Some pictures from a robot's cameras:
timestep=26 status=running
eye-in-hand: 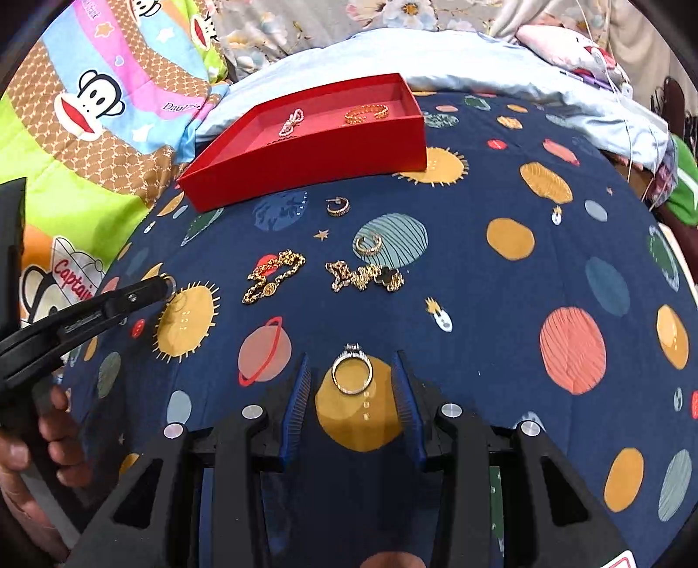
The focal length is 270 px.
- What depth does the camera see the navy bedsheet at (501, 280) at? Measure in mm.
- 136 mm
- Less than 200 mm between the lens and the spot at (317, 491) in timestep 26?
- yes
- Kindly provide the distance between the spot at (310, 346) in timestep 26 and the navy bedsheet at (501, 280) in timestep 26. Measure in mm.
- 112 mm
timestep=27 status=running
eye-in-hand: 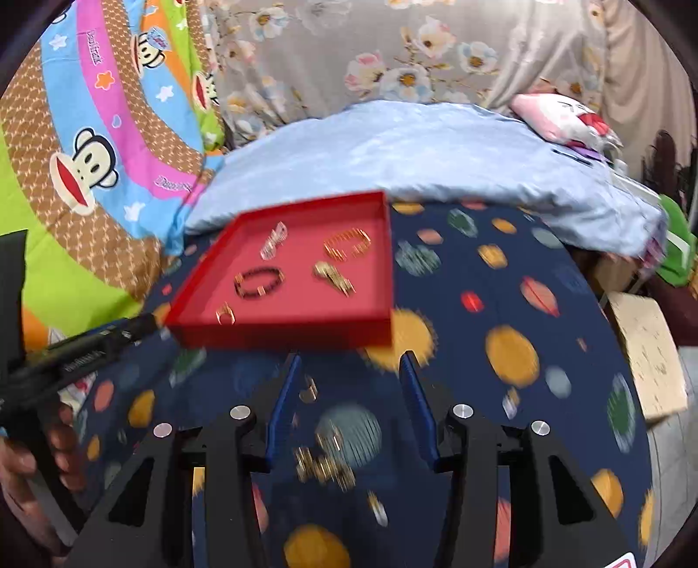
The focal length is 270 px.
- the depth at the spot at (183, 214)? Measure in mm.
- 483 mm
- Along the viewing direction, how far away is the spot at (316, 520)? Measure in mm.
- 138 mm
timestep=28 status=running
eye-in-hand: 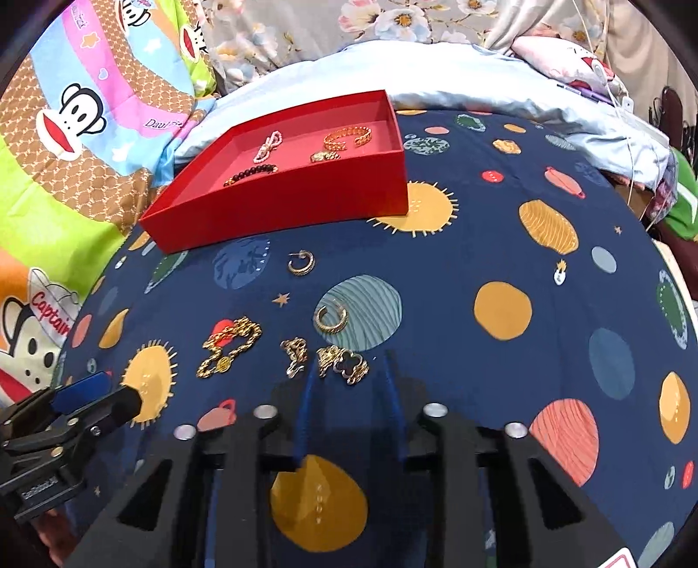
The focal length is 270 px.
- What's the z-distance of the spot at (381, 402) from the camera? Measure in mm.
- 116 mm
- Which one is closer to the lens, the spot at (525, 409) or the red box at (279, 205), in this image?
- the spot at (525, 409)
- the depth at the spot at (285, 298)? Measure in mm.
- 164 mm
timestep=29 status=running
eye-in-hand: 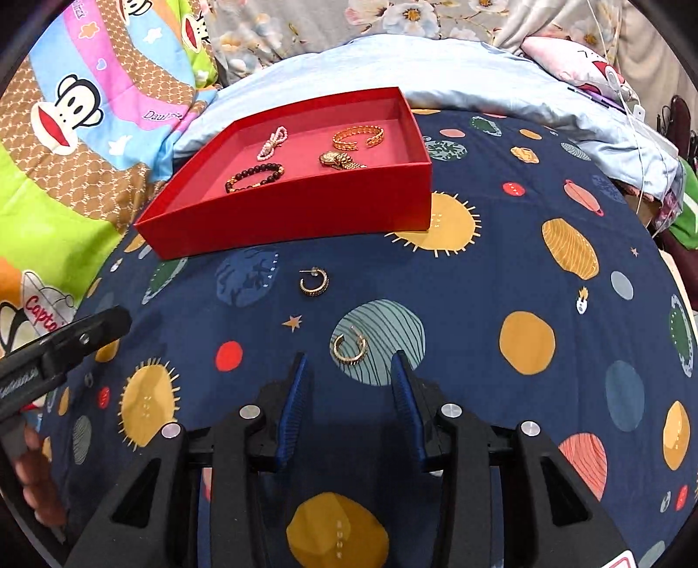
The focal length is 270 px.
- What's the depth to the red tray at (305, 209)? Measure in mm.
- 162 mm
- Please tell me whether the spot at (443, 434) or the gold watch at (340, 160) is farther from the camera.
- the gold watch at (340, 160)
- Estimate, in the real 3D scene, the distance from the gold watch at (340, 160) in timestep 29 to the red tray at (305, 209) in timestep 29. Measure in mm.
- 102 mm
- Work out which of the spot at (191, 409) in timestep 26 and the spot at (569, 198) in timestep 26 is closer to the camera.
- the spot at (191, 409) in timestep 26
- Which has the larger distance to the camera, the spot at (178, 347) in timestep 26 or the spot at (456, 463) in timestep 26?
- the spot at (178, 347) in timestep 26
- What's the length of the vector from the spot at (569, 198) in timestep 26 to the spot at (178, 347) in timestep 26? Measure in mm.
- 327 mm
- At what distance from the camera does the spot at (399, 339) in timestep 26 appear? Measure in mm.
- 133 mm
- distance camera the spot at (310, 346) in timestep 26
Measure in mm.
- 142 mm
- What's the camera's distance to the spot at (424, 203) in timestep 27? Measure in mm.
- 416 mm
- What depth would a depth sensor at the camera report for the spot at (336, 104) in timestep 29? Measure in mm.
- 292 mm
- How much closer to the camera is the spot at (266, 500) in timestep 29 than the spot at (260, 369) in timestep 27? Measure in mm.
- 142 mm
